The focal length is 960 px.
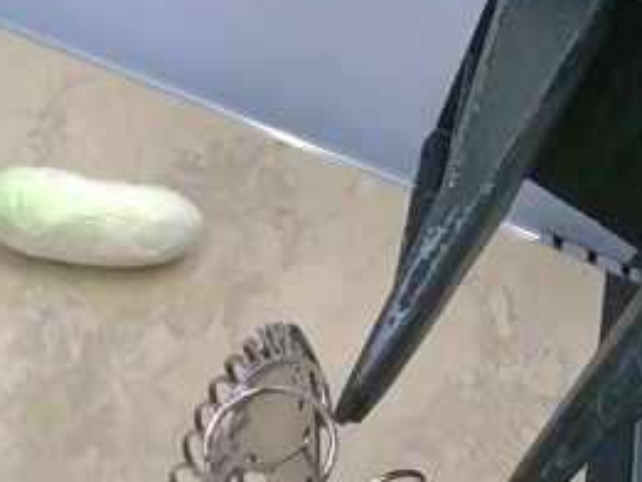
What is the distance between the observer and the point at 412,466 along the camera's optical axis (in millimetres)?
556

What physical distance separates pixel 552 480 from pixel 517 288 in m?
0.551

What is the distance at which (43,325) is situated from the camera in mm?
560

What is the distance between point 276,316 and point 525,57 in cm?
46.8

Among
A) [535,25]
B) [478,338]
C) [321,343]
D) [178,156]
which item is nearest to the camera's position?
[535,25]

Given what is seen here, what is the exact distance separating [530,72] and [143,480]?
0.405 meters

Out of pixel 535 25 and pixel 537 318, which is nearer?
pixel 535 25

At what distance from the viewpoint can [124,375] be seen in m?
0.550

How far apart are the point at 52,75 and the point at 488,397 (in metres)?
0.387

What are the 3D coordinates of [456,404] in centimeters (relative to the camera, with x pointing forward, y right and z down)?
(59.8, 8.6, 10.4)

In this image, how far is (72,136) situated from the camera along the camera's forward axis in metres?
0.679

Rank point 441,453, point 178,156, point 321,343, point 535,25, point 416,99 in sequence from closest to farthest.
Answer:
point 535,25 < point 441,453 < point 321,343 < point 178,156 < point 416,99

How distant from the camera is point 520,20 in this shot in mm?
154

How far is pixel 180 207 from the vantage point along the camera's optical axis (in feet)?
1.946

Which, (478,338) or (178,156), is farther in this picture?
(178,156)

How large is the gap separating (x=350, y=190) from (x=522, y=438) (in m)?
0.228

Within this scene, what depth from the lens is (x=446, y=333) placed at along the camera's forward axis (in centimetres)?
64.1

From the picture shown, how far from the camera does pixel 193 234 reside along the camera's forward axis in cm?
59.8

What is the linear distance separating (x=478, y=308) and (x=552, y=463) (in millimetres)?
521

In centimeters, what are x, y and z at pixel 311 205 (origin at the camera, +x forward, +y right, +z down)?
(69.3, -0.7, -2.3)

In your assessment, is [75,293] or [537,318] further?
[537,318]

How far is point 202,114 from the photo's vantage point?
28.80 inches

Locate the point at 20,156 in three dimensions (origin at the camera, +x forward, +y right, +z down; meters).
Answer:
(0.652, -0.198, -0.054)
